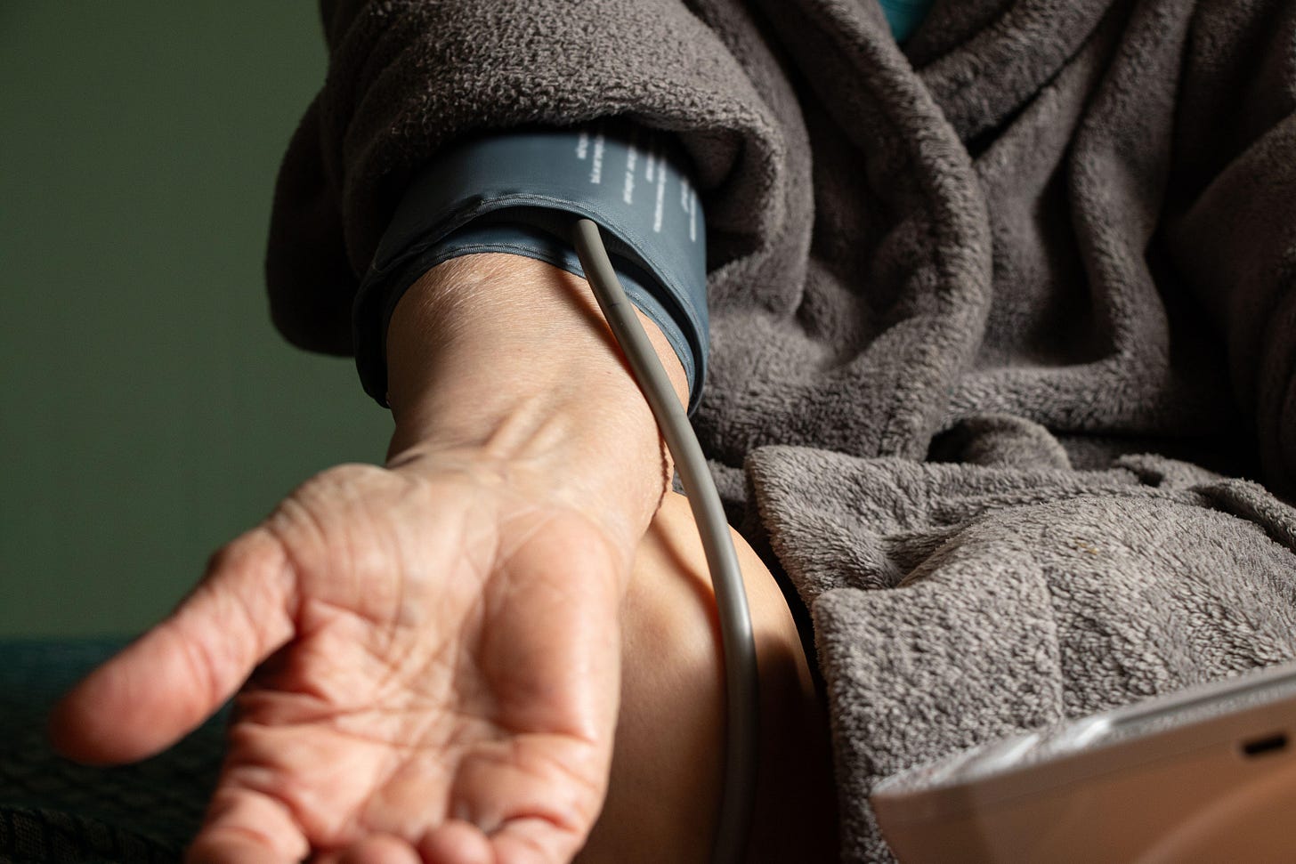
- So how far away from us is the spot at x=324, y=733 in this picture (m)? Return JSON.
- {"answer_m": 0.300}
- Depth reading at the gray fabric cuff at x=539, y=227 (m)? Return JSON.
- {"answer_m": 0.440}
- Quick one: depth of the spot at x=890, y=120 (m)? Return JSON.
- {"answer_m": 0.535}
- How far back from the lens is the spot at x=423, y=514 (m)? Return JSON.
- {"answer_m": 0.314}
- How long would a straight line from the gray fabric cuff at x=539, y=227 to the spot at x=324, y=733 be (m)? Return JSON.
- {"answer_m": 0.197}
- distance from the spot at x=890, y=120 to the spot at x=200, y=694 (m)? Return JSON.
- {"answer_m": 0.361}
